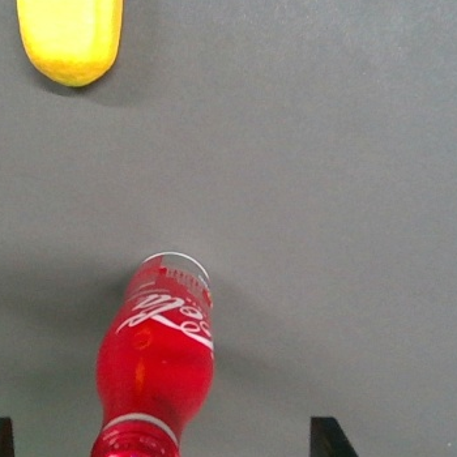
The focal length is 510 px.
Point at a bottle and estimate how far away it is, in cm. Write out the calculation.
Location: (157, 347)
Edge pixels: (96, 372), (201, 405)
Span in the image = √((201 - 96)² + (405 - 372)²) = 110 px
Real span ≈ 4.1 cm
Depth = focal length · real span / span in the image = 510 · 4.1 / 110 = 19.0 cm
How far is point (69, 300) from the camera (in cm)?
32.5
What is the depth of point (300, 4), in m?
0.280
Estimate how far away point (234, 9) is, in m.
0.281
